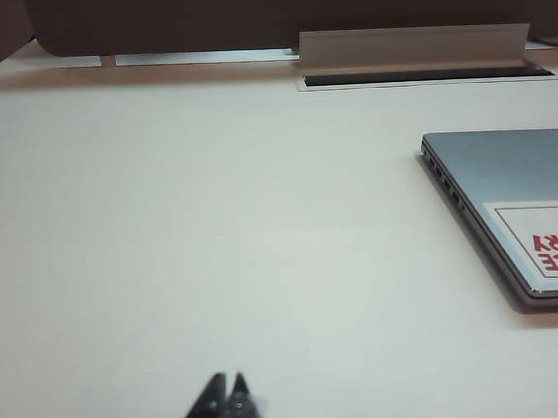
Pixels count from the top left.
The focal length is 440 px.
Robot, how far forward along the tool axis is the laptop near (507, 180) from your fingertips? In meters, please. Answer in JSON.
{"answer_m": 0.281}

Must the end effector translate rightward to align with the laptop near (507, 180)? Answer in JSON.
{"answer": true}

